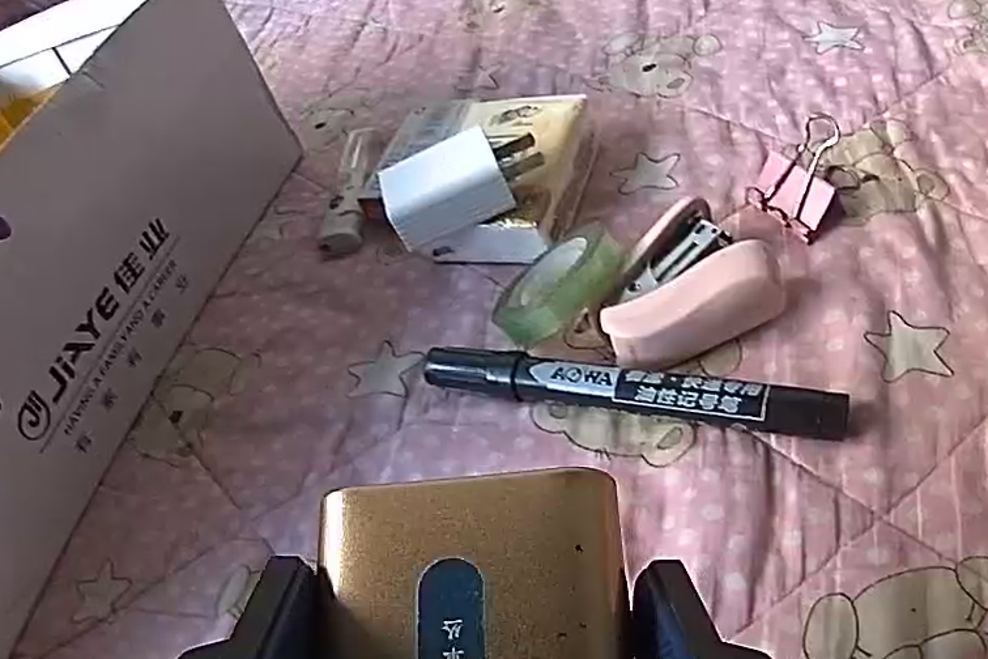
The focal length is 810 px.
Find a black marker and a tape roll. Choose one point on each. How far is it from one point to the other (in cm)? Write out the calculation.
Black marker: at (514, 375), depth: about 24.9 cm
Tape roll: at (587, 264), depth: about 24.5 cm
Gap across the image: about 4.1 cm
Depth gap = 24.9 - 24.5 = 0.4 cm
Total distance = sqrt(gap across the image^2 + depth gap^2) = sqrt(4.1^2 + 0.4^2) = 4.1 cm
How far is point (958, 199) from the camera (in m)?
0.24
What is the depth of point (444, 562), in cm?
11.2
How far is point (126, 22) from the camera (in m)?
0.28
